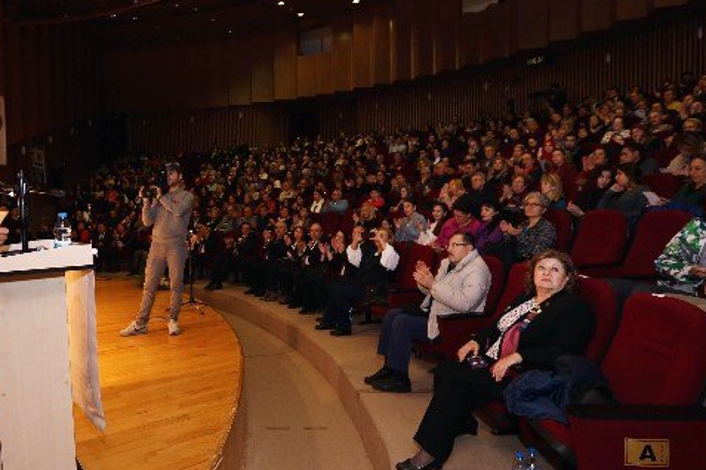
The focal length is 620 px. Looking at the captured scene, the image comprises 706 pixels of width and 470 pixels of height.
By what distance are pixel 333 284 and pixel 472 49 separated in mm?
6787

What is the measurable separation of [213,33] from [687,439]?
1349cm

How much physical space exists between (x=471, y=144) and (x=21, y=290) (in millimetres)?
6211

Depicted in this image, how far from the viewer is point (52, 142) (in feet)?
40.0

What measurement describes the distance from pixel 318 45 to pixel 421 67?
9.58ft

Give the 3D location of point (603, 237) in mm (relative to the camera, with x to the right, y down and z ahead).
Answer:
(1402, 16, 3567)

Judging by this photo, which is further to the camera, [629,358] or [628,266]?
[628,266]

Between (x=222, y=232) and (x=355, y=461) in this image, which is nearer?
(x=355, y=461)

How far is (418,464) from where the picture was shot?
2084mm

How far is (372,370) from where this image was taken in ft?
11.1

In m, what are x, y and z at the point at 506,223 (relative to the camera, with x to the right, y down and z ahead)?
(0.95, -0.07, 3.92)

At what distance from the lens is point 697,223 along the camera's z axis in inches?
104

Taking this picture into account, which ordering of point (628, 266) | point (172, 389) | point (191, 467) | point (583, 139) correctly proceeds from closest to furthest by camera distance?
point (191, 467) < point (172, 389) < point (628, 266) < point (583, 139)

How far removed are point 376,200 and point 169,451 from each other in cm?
501

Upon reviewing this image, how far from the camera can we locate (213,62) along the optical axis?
14.3 meters

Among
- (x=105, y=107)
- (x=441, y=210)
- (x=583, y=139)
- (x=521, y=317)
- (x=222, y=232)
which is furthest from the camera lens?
(x=105, y=107)

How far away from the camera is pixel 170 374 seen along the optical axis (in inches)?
120

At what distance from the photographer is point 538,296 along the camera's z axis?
7.76 feet

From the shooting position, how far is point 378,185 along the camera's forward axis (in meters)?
7.53

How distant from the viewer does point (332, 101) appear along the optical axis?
1360cm

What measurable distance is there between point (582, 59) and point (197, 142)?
29.1 feet

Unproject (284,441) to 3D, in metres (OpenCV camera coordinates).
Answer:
(-0.33, 1.00, 2.93)

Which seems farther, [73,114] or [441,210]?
[73,114]
